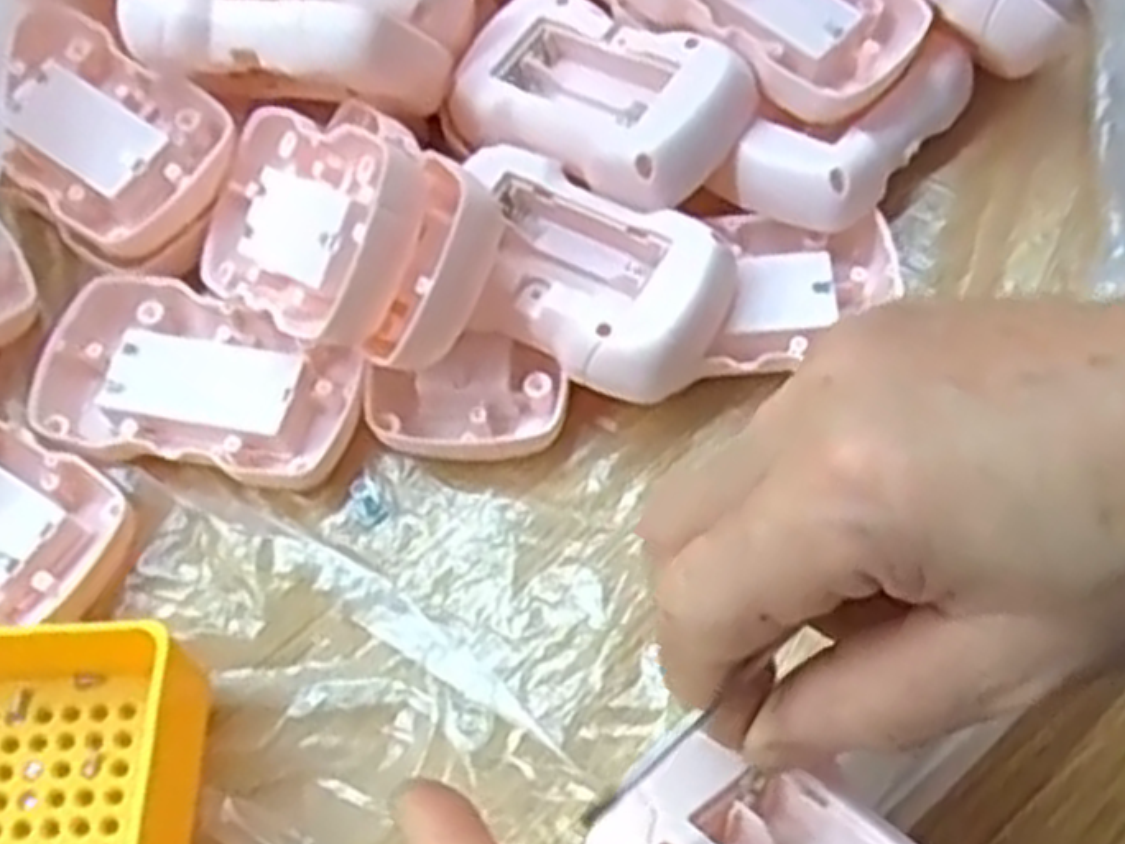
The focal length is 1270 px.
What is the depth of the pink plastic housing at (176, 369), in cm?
35.7
